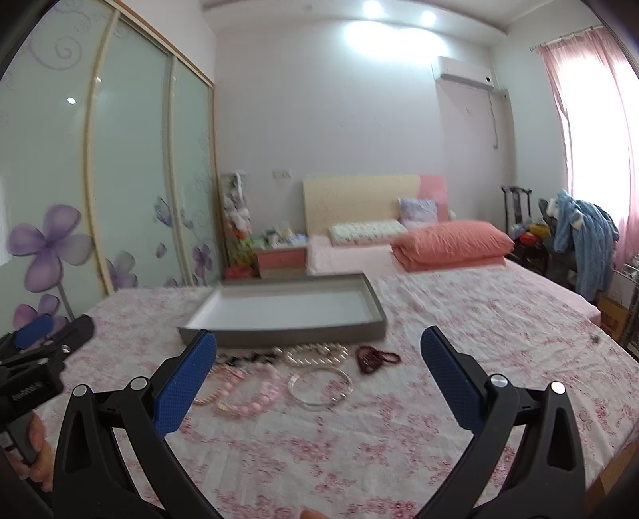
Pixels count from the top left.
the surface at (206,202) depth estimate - 207.1 cm
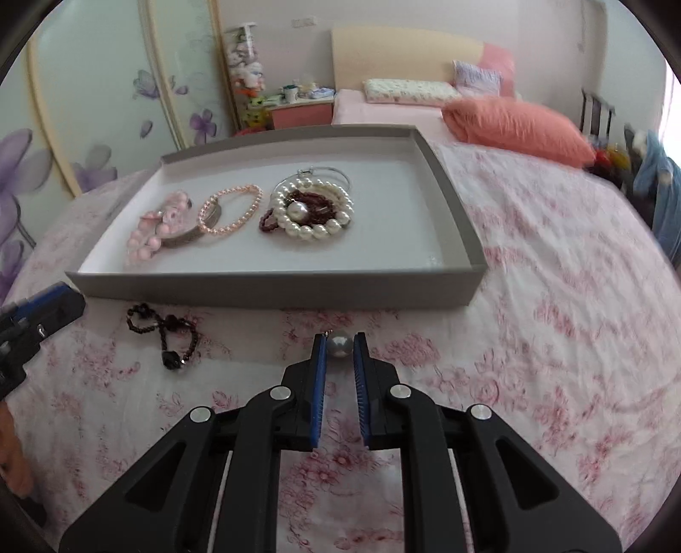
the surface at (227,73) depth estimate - 150.1 cm
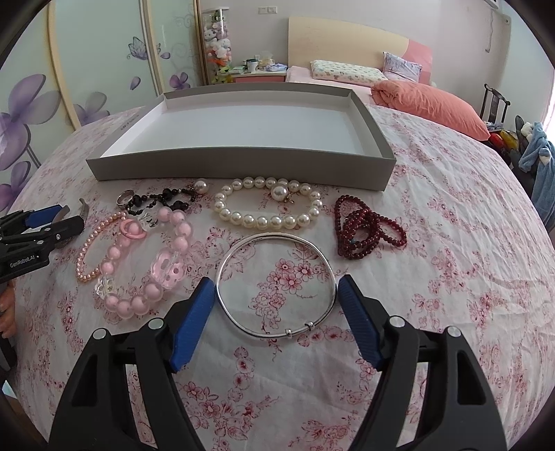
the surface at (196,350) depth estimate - 9.8 cm
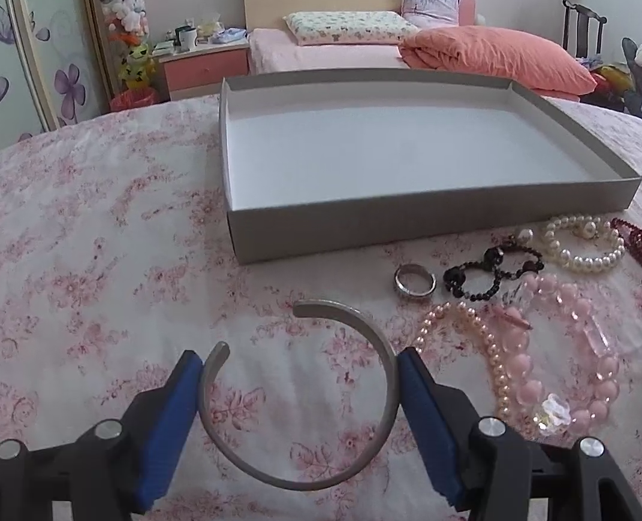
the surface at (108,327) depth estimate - 15.6 cm
